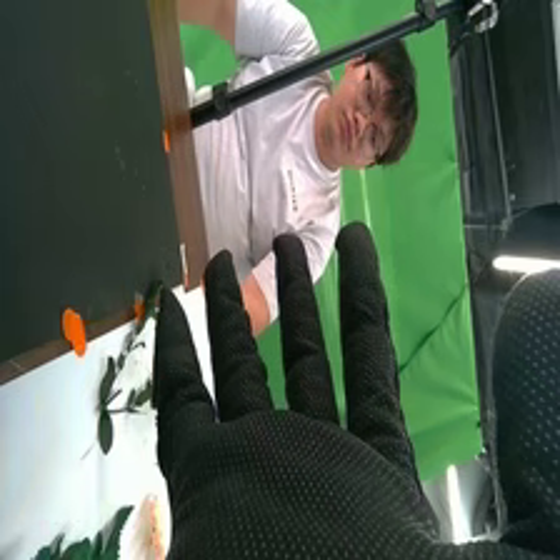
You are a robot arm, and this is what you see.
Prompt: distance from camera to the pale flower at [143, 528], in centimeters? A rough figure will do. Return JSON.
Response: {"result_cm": 25}

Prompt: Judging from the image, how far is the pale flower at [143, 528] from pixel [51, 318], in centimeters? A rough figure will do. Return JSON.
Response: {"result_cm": 13}

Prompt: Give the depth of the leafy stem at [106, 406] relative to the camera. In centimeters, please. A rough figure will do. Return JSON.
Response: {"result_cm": 22}

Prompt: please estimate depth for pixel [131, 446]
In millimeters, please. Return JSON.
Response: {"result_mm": 244}

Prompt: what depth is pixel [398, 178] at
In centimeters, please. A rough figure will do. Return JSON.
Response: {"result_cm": 143}

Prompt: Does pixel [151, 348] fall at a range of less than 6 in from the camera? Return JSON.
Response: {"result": false}

